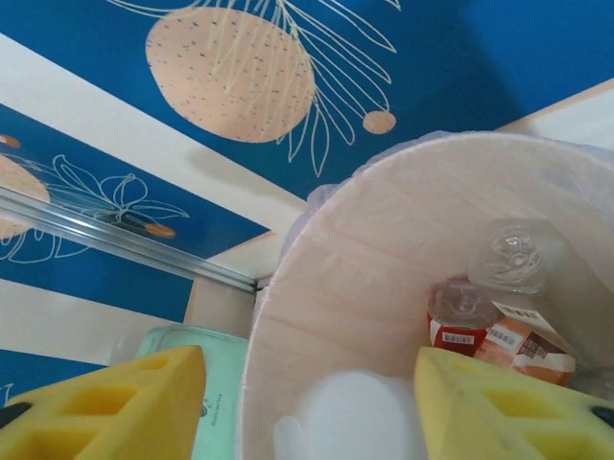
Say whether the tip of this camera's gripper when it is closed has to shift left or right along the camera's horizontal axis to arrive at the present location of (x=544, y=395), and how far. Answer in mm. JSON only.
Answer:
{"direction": "right", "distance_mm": 43}

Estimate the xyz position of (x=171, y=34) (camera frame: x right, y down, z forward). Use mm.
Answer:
(-120, -176, 335)

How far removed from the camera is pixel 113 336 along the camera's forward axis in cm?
71.8

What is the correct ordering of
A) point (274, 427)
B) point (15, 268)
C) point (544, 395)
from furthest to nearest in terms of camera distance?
point (15, 268)
point (274, 427)
point (544, 395)

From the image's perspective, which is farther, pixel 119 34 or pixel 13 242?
pixel 13 242

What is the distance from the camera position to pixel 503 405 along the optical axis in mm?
72

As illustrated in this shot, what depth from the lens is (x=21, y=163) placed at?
56.4 centimetres

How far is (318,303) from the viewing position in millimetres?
311

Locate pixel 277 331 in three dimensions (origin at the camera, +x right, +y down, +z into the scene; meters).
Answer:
(-0.021, 0.079, 0.293)

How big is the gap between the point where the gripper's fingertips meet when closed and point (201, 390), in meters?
0.028

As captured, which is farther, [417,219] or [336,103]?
[336,103]

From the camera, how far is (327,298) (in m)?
0.315

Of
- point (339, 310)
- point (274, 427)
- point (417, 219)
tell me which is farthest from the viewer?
point (339, 310)

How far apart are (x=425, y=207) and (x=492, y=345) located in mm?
115

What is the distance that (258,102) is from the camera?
1.305 feet

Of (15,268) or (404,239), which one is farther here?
(15,268)

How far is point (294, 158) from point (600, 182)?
361 millimetres

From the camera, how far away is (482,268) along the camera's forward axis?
27.0cm

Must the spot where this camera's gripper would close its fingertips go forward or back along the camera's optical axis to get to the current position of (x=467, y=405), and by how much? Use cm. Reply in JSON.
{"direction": "back", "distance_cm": 2.8}

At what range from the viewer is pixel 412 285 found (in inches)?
13.69

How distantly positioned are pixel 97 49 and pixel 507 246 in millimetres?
401

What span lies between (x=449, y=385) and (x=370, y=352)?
28.3 cm

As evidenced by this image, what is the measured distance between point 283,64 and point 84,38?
0.188 metres

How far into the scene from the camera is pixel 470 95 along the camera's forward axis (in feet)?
1.168

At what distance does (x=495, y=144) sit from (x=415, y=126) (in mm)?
221

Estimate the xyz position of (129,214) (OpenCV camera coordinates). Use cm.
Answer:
(-31.8, -2.9, 68.0)

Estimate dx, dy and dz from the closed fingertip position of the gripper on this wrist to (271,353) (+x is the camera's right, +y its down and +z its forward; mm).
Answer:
(-27, 61, 194)
